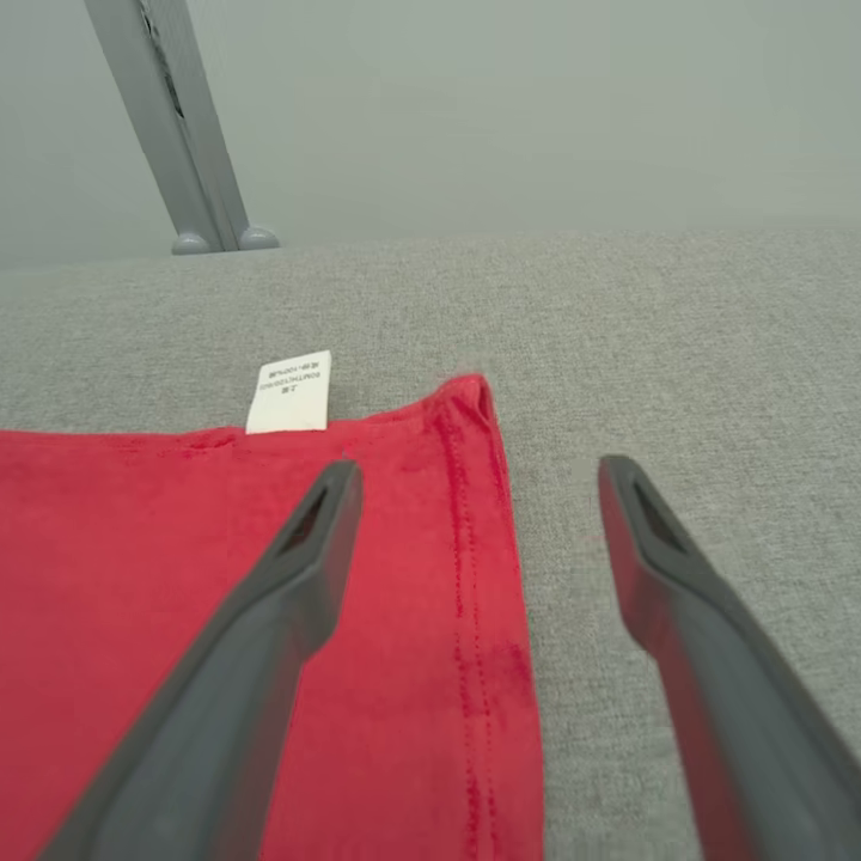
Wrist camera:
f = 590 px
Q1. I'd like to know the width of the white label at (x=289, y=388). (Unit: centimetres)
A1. 2.6

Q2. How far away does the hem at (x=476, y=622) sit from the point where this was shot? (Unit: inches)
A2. 6.0

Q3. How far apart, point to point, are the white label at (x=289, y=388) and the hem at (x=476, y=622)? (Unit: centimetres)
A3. 10.1

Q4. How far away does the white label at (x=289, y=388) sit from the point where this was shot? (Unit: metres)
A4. 0.201

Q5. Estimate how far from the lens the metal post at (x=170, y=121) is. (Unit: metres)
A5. 0.515

